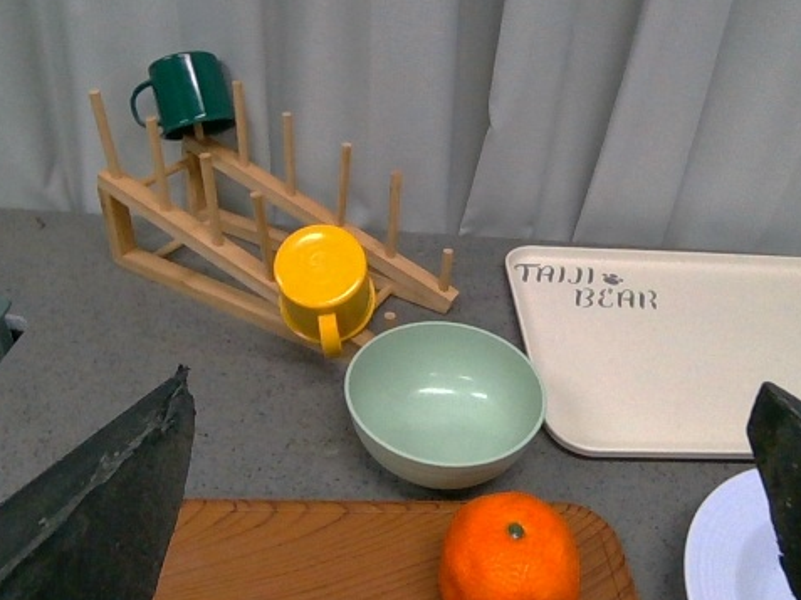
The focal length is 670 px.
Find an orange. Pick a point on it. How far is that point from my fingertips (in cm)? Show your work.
Where the fingertips would meet: pixel (473, 400), depth ≈ 10.2 cm
Orange: pixel (511, 572), depth ≈ 32.5 cm
Forward = object depth - fingertip depth = 32.5 - 10.2 = 22.3 cm
Right of the fingertips ≈ 4.1 cm
Down from the fingertips ≈ 12.4 cm
Distance = √(forward² + right² + down²) = √(22.3² + 4.1² + 12.4²) = 25.8 cm
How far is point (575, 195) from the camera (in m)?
0.727
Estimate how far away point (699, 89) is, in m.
0.637
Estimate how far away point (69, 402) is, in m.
0.501
